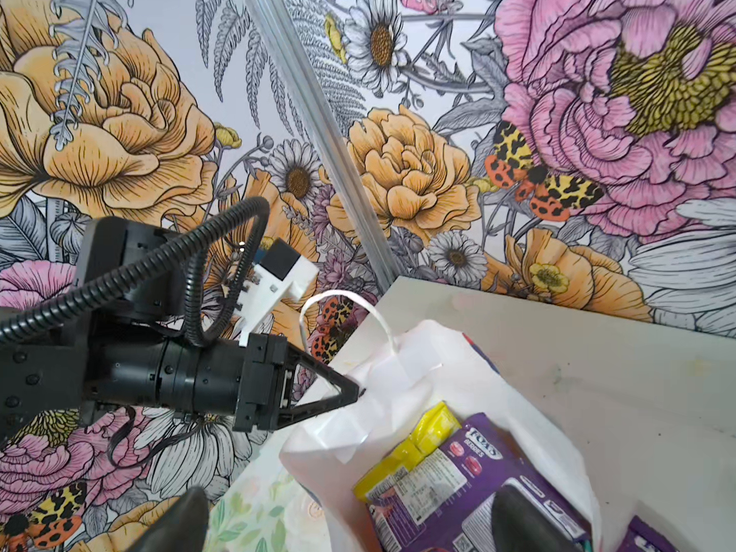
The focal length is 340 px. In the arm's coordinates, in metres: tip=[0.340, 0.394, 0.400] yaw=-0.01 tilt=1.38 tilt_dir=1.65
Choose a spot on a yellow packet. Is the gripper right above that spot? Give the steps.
Yellow packet: pixel (436, 427)
Going straight down, the gripper lands: below the picture
Gap right in the picture ≈ -0.008 m
Gap up in the picture ≈ 0.168 m
Picture right, in the arm's axes = (cos(yaw), sin(yaw)) = (cos(-0.01), sin(-0.01)) = (1.000, -0.010)
Picture up, in the arm's axes = (-sin(yaw), cos(yaw)) = (0.010, 1.000)
Move = gap right × picture right + gap up × picture up = -0.008 × (1.000, -0.010) + 0.168 × (0.010, 1.000) = (-0.006, 0.168) m
Target = tip + move = (0.340, 0.394) + (-0.006, 0.168) = (0.334, 0.562) m
Distance to move = √((-0.006)² + 0.168²) = 0.168 m
Lined up (within 0.02 m)? 0.168 ≥ 0.02, so no
